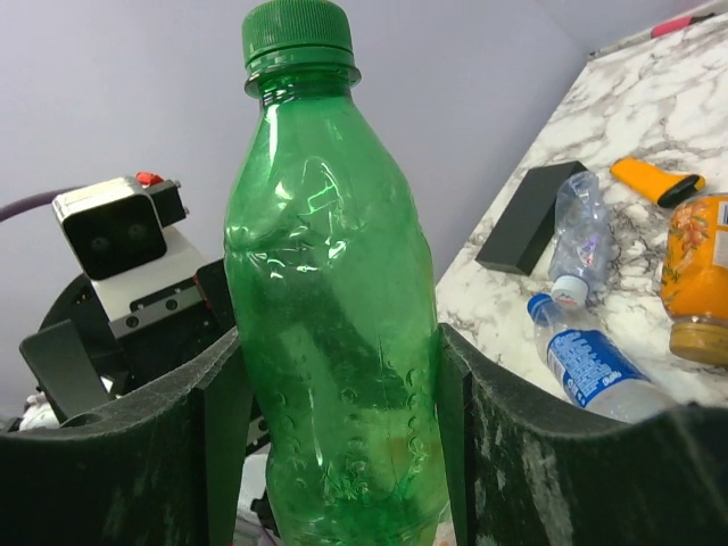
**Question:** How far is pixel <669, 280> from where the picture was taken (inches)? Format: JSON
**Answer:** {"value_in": 13}

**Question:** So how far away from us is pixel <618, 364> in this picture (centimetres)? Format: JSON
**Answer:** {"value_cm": 33}

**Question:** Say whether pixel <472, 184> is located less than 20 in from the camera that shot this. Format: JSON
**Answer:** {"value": false}

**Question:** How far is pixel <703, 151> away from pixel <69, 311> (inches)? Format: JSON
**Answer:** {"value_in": 22}

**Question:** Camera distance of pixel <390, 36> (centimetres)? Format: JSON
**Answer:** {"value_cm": 71}

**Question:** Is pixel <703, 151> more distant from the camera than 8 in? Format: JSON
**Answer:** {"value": true}

